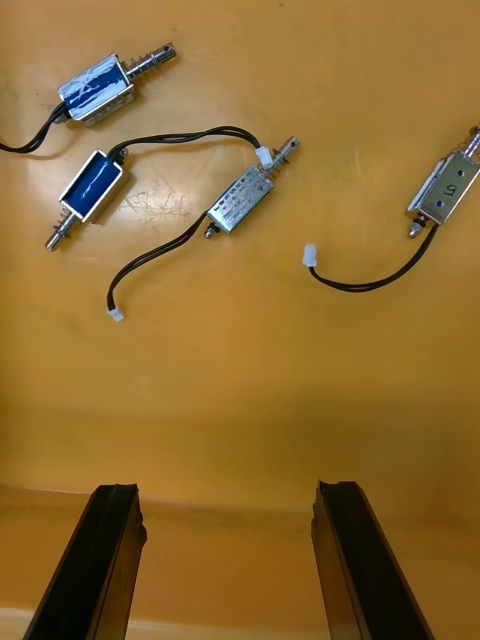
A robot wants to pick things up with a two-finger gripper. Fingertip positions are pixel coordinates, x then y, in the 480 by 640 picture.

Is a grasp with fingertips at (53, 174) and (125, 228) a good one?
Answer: Yes

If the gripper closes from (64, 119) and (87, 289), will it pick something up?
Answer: No

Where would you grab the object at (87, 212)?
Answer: [[63, 167], [126, 220]]

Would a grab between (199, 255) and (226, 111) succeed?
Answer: No

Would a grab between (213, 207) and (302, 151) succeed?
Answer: No

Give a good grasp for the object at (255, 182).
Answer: [[222, 155], [285, 208]]

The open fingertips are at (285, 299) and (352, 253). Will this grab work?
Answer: Yes

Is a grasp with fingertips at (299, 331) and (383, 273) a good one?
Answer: No

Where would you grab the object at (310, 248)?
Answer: [[292, 290], [342, 249]]

